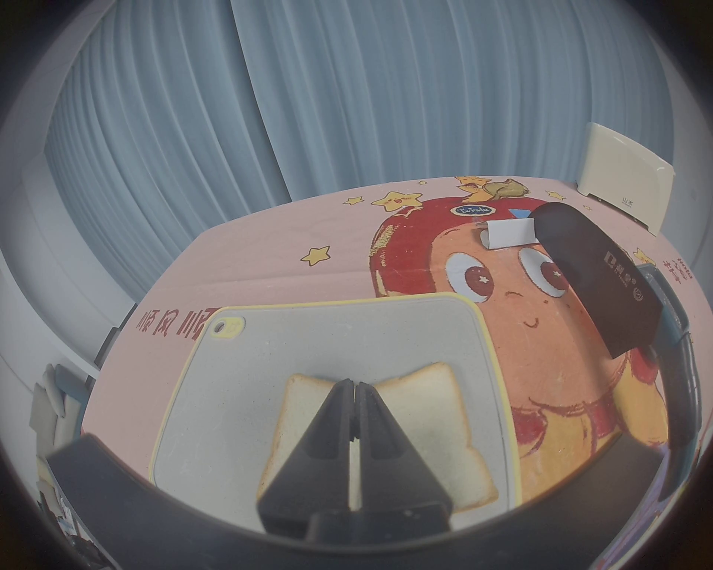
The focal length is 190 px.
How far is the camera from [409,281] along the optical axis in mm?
167

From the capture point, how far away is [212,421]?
4.02 inches

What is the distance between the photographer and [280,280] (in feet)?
0.67

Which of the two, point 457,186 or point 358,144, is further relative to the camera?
point 358,144

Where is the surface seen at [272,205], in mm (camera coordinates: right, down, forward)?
(-417, -394, 878)

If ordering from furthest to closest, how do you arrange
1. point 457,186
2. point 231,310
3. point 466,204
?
point 457,186 → point 466,204 → point 231,310

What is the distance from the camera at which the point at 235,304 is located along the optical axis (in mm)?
193

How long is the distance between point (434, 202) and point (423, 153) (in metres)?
0.63

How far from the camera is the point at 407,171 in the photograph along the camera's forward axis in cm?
76.3

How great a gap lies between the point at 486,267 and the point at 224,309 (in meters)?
0.27

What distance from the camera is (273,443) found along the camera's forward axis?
0.09m

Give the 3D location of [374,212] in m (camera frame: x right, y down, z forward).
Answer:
(0.028, -0.109, 0.279)

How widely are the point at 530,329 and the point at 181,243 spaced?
1752 mm

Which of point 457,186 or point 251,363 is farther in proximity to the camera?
point 457,186

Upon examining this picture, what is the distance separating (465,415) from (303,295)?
0.16 metres

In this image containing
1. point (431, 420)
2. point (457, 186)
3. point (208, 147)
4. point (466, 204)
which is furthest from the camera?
point (208, 147)

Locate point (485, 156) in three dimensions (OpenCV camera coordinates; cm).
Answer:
(58.8, -58.1, 66.9)

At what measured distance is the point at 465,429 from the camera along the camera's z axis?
0.08 m

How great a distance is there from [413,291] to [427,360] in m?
0.06

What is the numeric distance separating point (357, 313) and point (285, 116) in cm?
89.6

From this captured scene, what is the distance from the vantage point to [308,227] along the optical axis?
11.28 inches

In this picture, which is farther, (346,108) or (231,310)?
(346,108)

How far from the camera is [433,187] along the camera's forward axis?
12.33 inches
